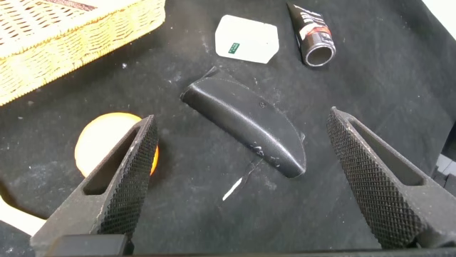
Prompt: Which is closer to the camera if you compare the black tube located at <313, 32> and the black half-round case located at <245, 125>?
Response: black half-round case

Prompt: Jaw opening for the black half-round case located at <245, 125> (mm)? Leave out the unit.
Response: 62

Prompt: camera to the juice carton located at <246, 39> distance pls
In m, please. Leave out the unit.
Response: 0.301

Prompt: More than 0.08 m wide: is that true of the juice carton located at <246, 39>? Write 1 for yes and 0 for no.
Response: 0

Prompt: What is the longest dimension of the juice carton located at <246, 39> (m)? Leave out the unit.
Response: 0.089

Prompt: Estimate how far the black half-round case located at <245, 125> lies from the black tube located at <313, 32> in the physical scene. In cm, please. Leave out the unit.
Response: 20.3

